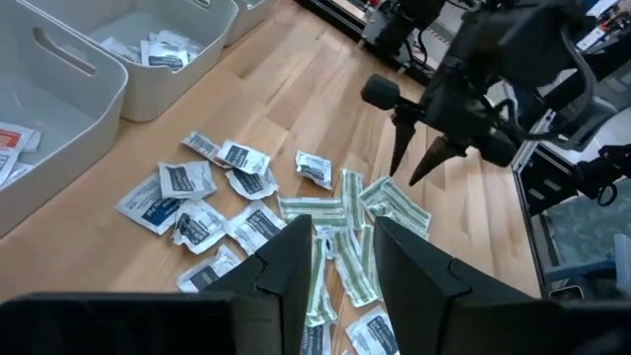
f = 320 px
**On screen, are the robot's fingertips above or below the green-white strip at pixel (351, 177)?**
below

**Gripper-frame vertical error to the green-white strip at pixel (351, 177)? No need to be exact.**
0.09 metres down

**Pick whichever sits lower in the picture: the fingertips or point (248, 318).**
point (248, 318)

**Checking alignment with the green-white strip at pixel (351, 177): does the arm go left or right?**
right

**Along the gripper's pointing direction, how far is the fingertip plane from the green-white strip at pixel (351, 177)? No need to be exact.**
0.31 metres

